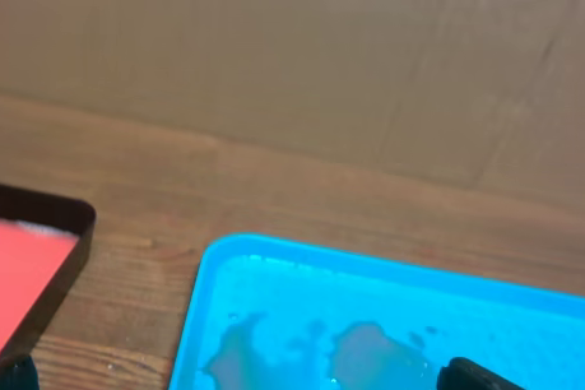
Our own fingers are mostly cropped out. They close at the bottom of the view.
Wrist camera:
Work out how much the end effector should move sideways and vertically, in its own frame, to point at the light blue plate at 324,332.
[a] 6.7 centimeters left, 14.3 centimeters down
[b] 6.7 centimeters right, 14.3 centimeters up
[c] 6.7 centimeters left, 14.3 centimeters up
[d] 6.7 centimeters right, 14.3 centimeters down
d

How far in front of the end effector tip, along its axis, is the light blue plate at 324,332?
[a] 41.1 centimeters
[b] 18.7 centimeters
b

